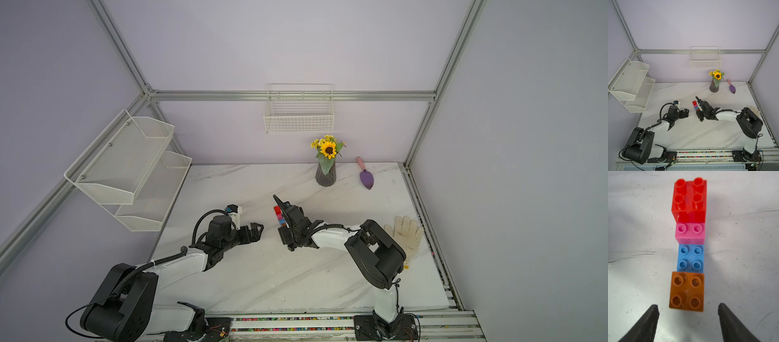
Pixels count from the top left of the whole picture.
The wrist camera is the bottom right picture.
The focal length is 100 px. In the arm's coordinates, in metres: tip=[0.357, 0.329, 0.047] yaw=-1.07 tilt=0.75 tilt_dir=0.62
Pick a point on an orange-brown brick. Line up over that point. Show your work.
Orange-brown brick: at (687, 291)
Spot straight below the gripper: (687, 309)
Gap right in the image: about 0.001 m
Gap up in the image: about 0.017 m
Image right, in the arm's axes = (cos(yaw), sin(yaw)) = (cos(-1.07), sin(-1.07)) = (0.480, -0.877)
Image up, in the arm's axes = (-sin(yaw), cos(yaw)) = (0.877, 0.480)
Move = gap right * image right + gap up * image up = 0.001 * (0.480, -0.877) + 0.017 * (0.877, 0.480) = (0.015, 0.007) m
New position = tip + move = (0.357, 0.329) + (0.015, 0.007) = (0.372, 0.336) m
Length of the move = sqrt(0.015^2 + 0.007^2) = 0.017 m
Already lined up (within 0.02 m)? 0.017 < 0.02, so yes
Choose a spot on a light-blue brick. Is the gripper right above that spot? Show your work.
Light-blue brick: at (690, 258)
Spot straight below the gripper: (687, 309)
Gap right in the image: about 0.002 m
Gap up in the image: about 0.050 m
Image right, in the arm's axes = (cos(yaw), sin(yaw)) = (cos(-1.07), sin(-1.07)) = (0.480, -0.877)
Image up, in the arm's axes = (-sin(yaw), cos(yaw)) = (0.877, 0.480)
Move = gap right * image right + gap up * image up = 0.002 * (0.480, -0.877) + 0.050 * (0.877, 0.480) = (0.045, 0.022) m
New position = tip + move = (0.357, 0.329) + (0.045, 0.022) = (0.402, 0.351) m
Length of the move = sqrt(0.045^2 + 0.022^2) = 0.050 m
Lined up (within 0.02 m)? 0.050 >= 0.02, so no
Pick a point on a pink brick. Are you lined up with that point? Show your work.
Pink brick: at (690, 233)
Spot straight below the gripper: (687, 309)
Gap right in the image: about 0.004 m
Gap up in the image: about 0.071 m
Image right, in the arm's axes = (cos(yaw), sin(yaw)) = (cos(-1.07), sin(-1.07)) = (0.480, -0.877)
Image up, in the arm's axes = (-sin(yaw), cos(yaw)) = (0.877, 0.480)
Move = gap right * image right + gap up * image up = 0.004 * (0.480, -0.877) + 0.071 * (0.877, 0.480) = (0.064, 0.031) m
New position = tip + move = (0.357, 0.329) + (0.064, 0.031) = (0.421, 0.360) m
Length of the move = sqrt(0.064^2 + 0.031^2) = 0.071 m
Lined up (within 0.02 m)? 0.071 >= 0.02, so no
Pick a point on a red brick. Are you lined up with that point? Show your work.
Red brick: at (690, 196)
Spot straight below the gripper: (687, 309)
Gap right in the image: about 0.006 m
Gap up in the image: about 0.096 m
Image right, in the arm's axes = (cos(yaw), sin(yaw)) = (cos(-1.07), sin(-1.07)) = (0.480, -0.877)
Image up, in the arm's axes = (-sin(yaw), cos(yaw)) = (0.877, 0.480)
Move = gap right * image right + gap up * image up = 0.006 * (0.480, -0.877) + 0.096 * (0.877, 0.480) = (0.087, 0.041) m
New position = tip + move = (0.357, 0.329) + (0.087, 0.041) = (0.444, 0.370) m
Length of the move = sqrt(0.087^2 + 0.041^2) = 0.096 m
Lined up (within 0.02 m)? 0.096 >= 0.02, so no
